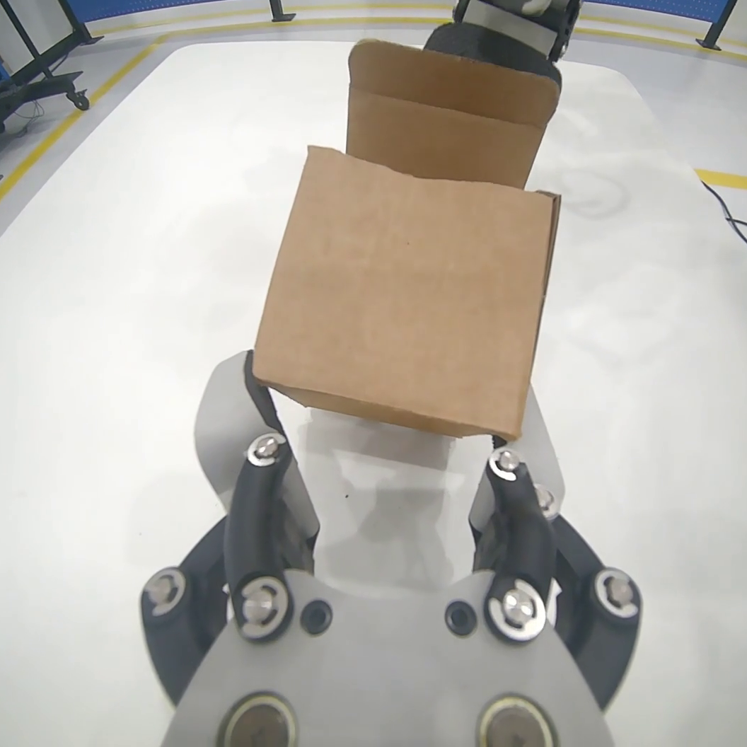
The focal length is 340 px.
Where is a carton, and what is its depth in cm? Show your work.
Pixel: (407, 298)
Opposite edges: (290, 213), (549, 265)
Apparent size = √((549 − 290)² + (265 − 213)²) = 264 px
Actual size ≈ 7.9 cm
Depth = focal length × actual size / apparent size = 340 × 7.9 / 264 = 10.2 cm
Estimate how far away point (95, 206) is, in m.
0.26
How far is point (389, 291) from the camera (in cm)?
9.7
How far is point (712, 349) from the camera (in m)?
0.20
